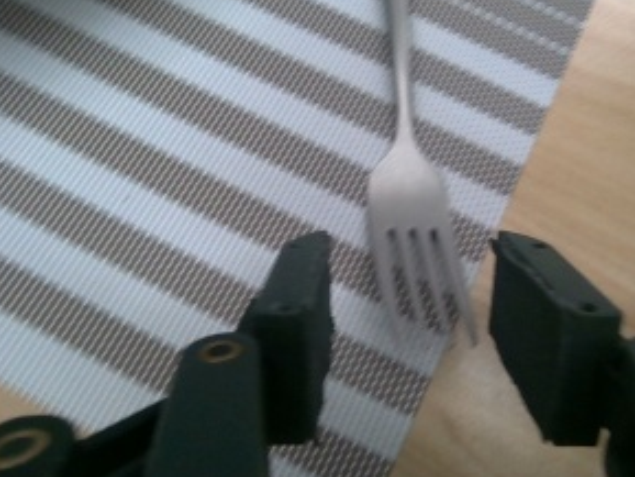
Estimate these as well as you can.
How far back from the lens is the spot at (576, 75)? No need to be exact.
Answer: Approximately 0.15 meters.
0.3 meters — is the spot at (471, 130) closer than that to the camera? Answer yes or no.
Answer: Yes
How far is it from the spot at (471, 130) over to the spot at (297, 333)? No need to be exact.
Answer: Best guess: 0.10 meters.
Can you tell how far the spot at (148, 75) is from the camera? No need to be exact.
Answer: Looks like 0.15 meters.
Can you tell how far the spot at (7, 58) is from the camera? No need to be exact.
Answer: About 0.15 meters from the camera.
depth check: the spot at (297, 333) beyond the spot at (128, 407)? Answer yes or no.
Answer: No
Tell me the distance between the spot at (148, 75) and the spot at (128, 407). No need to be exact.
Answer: Roughly 0.09 meters in a straight line.
